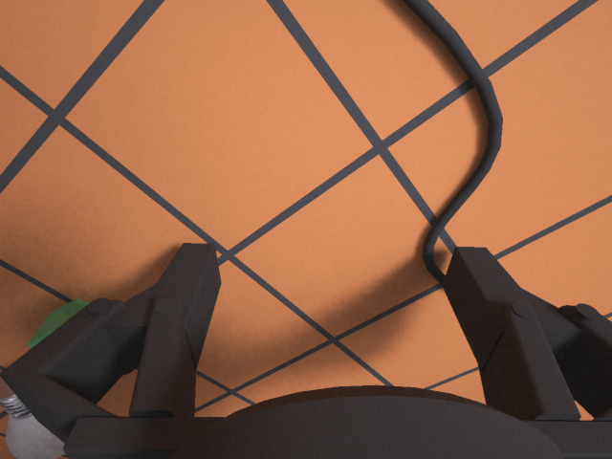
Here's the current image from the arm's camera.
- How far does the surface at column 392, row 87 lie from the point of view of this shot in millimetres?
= 86
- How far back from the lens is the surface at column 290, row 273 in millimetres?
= 121
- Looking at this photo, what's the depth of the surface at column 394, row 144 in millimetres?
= 95
